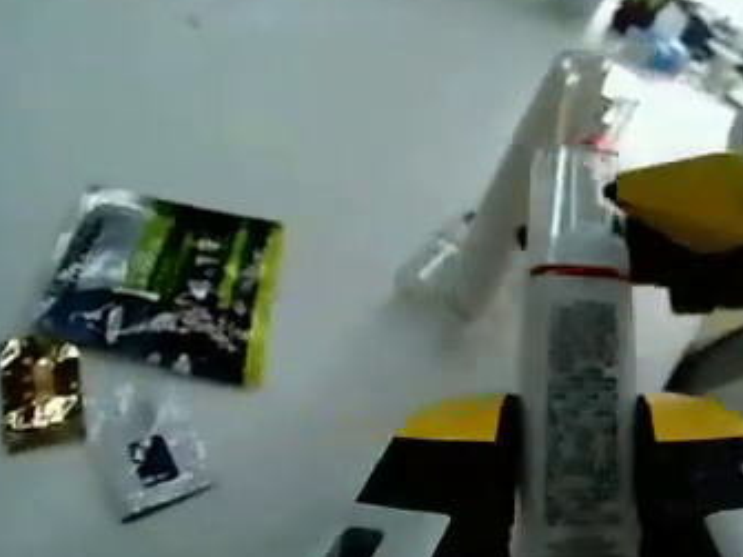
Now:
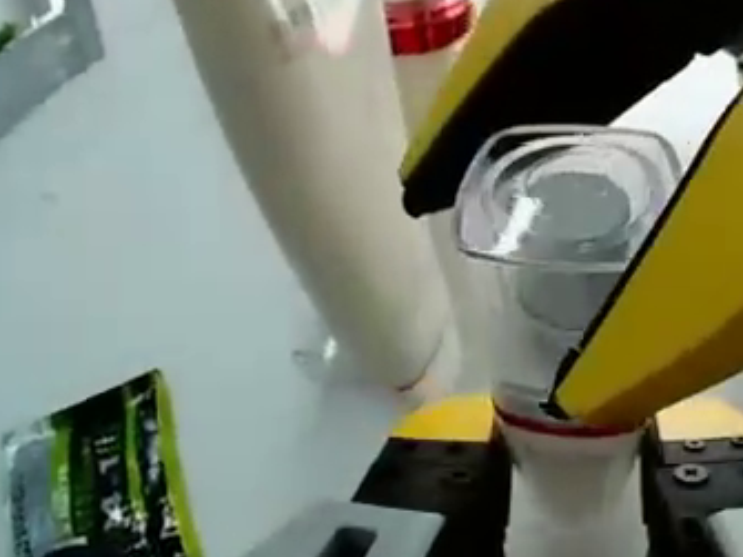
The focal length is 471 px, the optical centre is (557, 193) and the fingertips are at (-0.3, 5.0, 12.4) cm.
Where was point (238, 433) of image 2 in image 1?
[335, 296]
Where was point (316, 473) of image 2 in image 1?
[378, 356]
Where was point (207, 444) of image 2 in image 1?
[307, 292]
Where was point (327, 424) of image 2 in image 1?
[398, 324]
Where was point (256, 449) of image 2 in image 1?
[345, 312]
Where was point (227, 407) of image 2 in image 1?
[333, 276]
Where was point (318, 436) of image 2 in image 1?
[390, 328]
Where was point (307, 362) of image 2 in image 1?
[402, 272]
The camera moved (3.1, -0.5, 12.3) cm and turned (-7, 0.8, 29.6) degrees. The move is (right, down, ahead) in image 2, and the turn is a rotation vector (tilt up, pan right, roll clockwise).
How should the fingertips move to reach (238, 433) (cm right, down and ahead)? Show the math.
Same point in image 1: (335, 296)
Lens distortion: too large to triangulate
Depth by eye ≈ 13.8 cm
Right of the camera ≈ -12.8 cm
Down from the camera ≈ 9.6 cm
Offset = (right, down, depth) - fingertips = (-12.8, 9.6, 13.8) - (-0.3, 5.0, 12.4) = (-12.5, 4.6, 1.4) cm
Between the fingers? no
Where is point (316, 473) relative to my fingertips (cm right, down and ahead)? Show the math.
Same point in image 1: (378, 356)
Lens distortion: too large to triangulate
Depth by eye ≈ 13.2 cm
Right of the camera ≈ -8.8 cm
Down from the camera ≈ 10.2 cm
Offset = (right, down, depth) - fingertips = (-8.8, 10.2, 13.2) - (-0.3, 5.0, 12.4) = (-8.5, 5.2, 0.8) cm
Between the fingers? no
